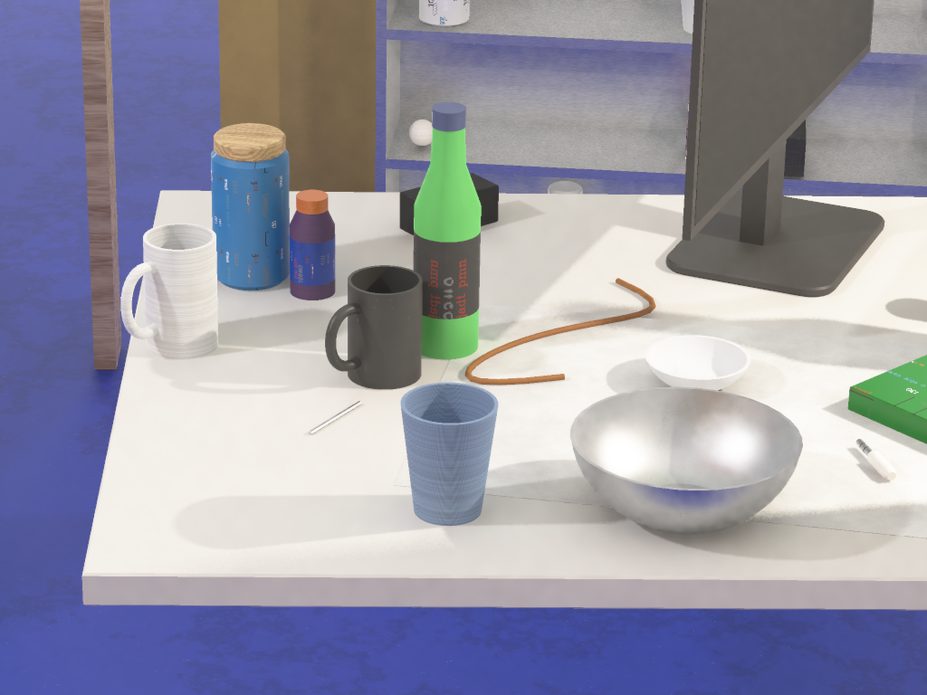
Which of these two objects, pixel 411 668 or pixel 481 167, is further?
pixel 481 167

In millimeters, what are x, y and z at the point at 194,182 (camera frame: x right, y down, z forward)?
(-447, -274, 4897)

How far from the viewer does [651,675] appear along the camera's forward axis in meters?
3.485

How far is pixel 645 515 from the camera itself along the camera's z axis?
7.662 feet

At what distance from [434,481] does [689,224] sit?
411 mm

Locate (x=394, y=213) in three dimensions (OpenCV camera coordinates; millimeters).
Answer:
(-70, -136, 2989)

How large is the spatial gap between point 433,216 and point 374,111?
6.713 feet

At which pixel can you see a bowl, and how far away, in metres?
(685, 456), 2.464 metres

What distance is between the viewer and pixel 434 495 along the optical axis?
93.25 inches

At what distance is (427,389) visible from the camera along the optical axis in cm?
239.6

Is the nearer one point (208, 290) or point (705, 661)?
point (208, 290)

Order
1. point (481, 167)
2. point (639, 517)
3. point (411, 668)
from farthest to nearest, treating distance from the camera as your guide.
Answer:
1. point (481, 167)
2. point (411, 668)
3. point (639, 517)

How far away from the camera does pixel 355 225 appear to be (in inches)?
116.42

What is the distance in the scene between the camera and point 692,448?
2.466m

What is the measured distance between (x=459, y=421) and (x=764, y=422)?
0.835ft

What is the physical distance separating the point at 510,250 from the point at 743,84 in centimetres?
32.8

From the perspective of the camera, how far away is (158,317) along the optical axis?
104.34 inches

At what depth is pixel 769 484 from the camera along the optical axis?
2325 mm
